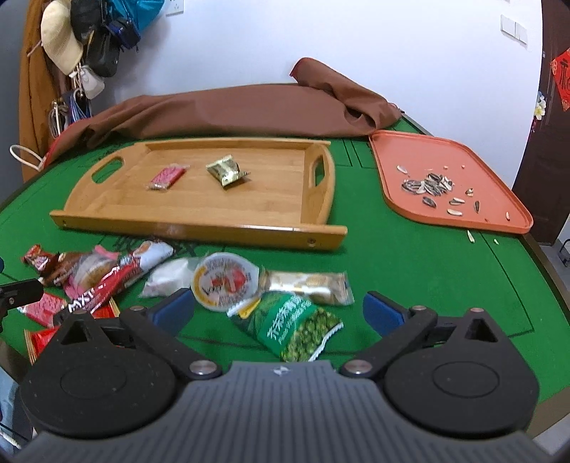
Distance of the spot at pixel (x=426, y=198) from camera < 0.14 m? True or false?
false
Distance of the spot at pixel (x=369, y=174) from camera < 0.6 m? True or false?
true
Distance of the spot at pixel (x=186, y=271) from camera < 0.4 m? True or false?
true
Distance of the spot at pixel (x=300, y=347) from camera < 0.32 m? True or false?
true
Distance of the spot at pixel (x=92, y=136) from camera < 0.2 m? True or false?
false
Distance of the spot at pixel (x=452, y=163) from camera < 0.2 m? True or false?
false
